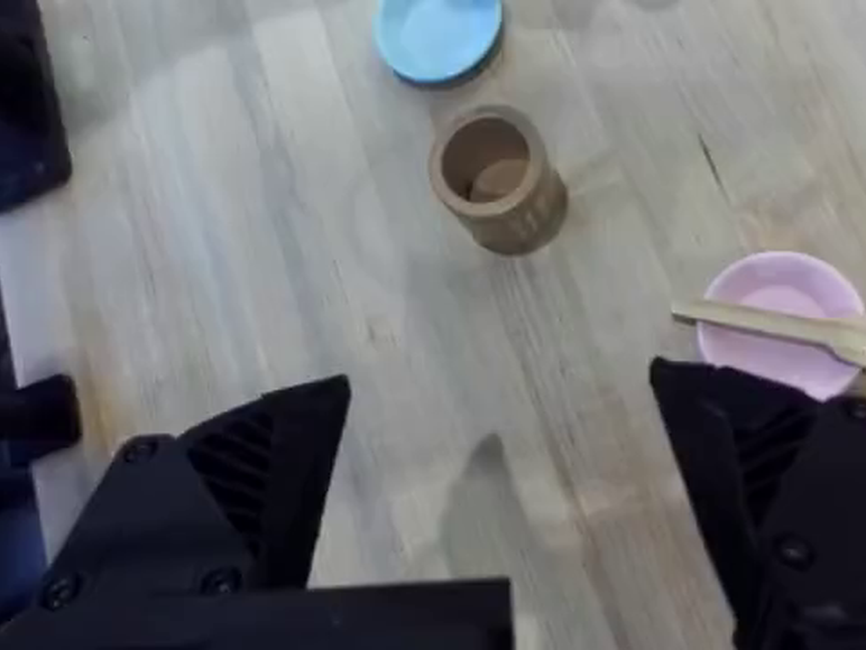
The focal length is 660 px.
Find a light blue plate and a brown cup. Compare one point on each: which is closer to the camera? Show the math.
Light blue plate: at (437, 35), depth ≈ 39.6 cm
Brown cup: at (489, 136), depth ≈ 33.6 cm
Depths: 33.6 < 39.6
Closer to the camera: brown cup
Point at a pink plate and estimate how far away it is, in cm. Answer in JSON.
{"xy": [789, 282], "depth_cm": 33.1}
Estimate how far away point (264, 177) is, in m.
0.407
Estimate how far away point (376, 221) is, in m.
0.388
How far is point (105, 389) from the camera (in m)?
0.405
